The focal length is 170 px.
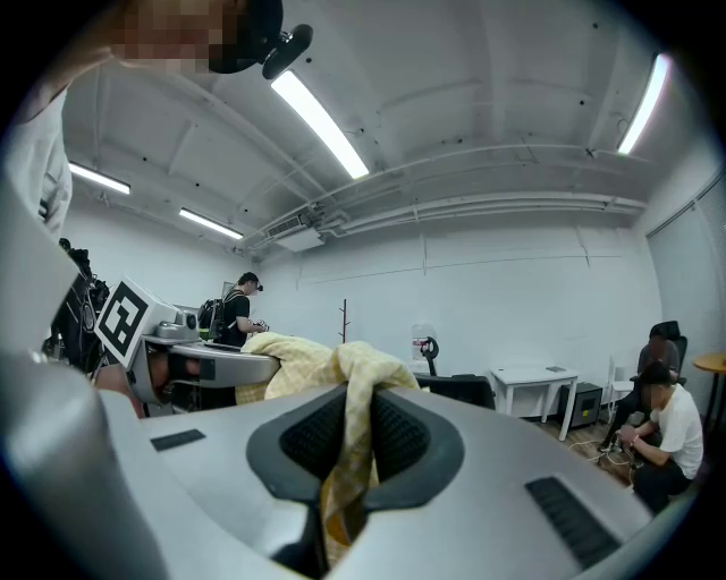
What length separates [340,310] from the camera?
2844mm

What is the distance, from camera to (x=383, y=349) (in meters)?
2.38

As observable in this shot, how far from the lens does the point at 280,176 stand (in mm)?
2031

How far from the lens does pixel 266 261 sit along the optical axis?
14.136 feet

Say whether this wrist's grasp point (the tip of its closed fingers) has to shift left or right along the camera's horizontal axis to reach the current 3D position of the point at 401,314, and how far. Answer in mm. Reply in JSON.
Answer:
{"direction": "right", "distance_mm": 548}

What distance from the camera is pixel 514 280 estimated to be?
1.74 meters

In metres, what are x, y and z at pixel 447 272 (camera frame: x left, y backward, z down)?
(-1.156, -2.179, -0.315)

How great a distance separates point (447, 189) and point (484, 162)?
2.384 feet

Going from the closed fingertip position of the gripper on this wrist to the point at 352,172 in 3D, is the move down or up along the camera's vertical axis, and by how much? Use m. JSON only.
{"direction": "up", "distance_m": 1.315}

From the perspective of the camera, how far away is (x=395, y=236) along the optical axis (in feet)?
8.72

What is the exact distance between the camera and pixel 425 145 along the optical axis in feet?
6.11

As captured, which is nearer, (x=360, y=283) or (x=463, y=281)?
(x=463, y=281)

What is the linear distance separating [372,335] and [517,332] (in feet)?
6.36

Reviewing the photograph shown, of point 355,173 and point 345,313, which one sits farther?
point 345,313

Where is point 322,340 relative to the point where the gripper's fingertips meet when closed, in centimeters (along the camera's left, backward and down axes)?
(69.0, -278.6, 73.4)

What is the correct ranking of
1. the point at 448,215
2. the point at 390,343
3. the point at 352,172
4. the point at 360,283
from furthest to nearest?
the point at 360,283 → the point at 390,343 → the point at 448,215 → the point at 352,172

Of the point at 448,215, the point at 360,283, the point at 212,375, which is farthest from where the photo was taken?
the point at 360,283

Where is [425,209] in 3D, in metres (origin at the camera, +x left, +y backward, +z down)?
(-0.813, -1.986, -1.114)

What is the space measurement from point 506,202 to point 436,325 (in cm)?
178.2

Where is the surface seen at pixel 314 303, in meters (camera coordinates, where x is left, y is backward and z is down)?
(0.901, -3.146, 0.143)

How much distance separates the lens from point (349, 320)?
272.6 centimetres

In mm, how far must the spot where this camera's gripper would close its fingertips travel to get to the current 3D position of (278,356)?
102

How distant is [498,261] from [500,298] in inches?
19.63

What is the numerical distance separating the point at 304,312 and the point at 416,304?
210.4 cm

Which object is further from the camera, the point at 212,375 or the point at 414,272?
the point at 414,272

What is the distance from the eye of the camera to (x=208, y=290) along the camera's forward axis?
10.236 ft

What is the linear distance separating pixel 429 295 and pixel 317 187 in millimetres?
2305
